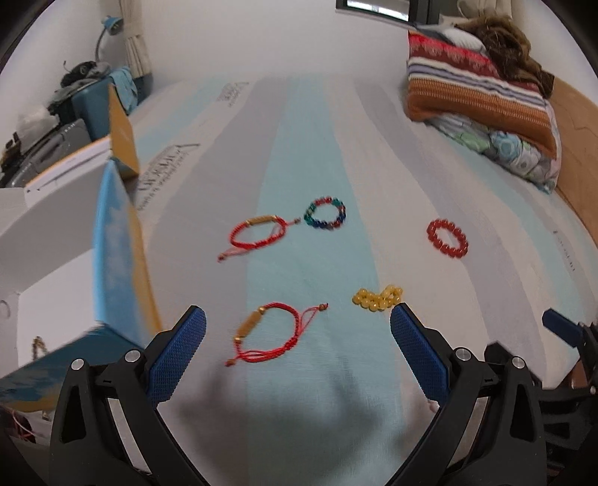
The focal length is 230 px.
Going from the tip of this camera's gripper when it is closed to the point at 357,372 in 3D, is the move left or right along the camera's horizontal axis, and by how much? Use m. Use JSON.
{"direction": "right", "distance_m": 0.057}

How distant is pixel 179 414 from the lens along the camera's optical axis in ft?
0.492

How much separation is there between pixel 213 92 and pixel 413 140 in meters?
0.802

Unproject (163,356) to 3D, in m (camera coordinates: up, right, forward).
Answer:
(-0.040, -0.049, 0.066)

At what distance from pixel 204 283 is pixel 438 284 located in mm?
286

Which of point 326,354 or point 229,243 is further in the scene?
point 229,243

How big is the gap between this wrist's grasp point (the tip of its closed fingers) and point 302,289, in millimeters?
115

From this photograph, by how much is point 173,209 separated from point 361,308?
300 mm

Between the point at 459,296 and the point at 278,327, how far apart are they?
0.764 feet

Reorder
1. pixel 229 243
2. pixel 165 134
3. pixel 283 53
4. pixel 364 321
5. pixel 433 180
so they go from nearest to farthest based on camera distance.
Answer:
pixel 364 321 → pixel 229 243 → pixel 433 180 → pixel 165 134 → pixel 283 53

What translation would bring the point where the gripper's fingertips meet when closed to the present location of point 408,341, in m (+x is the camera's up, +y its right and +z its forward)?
(-0.008, 0.050, -0.042)

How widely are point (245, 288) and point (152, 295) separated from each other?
115 mm

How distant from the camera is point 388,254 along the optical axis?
282mm

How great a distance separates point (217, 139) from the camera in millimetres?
498

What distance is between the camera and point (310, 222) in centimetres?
30.7

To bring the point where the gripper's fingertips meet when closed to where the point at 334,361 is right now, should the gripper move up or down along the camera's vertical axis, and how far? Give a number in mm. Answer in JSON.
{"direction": "down", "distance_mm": 75}

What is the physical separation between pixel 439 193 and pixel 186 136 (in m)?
0.631

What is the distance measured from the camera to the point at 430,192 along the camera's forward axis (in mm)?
388

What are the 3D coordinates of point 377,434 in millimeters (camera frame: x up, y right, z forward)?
(-173, 74, 148)

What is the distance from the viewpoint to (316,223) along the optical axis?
30.4 centimetres

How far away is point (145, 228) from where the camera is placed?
0.289m

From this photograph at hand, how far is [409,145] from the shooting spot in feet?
1.790

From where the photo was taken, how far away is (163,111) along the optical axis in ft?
2.184

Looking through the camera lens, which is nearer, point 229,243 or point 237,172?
point 229,243

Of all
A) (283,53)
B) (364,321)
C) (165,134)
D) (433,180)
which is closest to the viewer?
(364,321)

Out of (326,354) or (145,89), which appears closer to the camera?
(326,354)

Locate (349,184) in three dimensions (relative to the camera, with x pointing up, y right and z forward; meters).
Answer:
(0.107, 0.091, 0.382)
